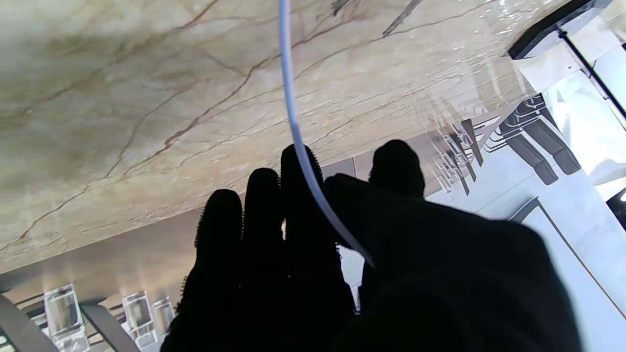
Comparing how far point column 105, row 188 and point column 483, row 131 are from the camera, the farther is point column 483, row 131.
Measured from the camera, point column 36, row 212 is 21.0 centimetres away.
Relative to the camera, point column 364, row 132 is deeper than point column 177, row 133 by 18.9 centimetres.
